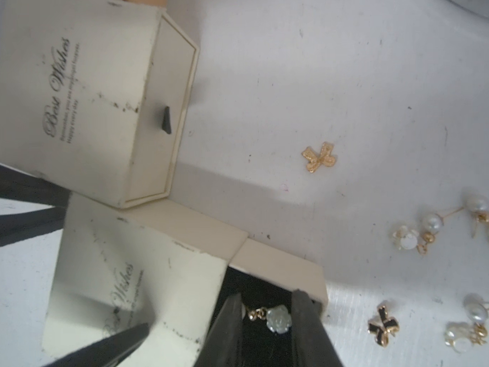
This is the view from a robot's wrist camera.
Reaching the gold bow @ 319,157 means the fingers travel 3.4 cm right, 3.7 cm up and 4.9 cm forward.
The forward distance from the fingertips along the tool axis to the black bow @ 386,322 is 1.2 cm.
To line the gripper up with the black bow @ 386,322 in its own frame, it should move 6.6 cm right and 3.0 cm down.
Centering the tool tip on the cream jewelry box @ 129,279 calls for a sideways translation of 5.5 cm left.
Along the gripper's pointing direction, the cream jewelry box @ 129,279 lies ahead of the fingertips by 1.2 cm.
